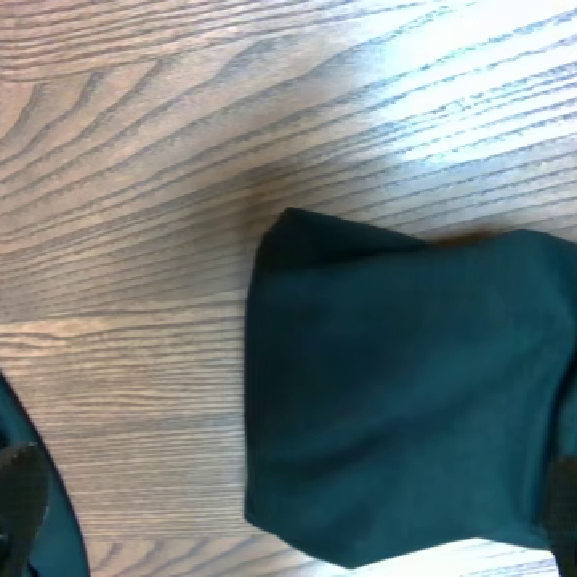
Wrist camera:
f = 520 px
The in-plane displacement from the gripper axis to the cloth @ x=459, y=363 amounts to 8.3 cm right and 8.0 cm down.
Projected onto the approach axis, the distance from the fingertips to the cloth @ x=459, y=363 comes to 15.4 cm.
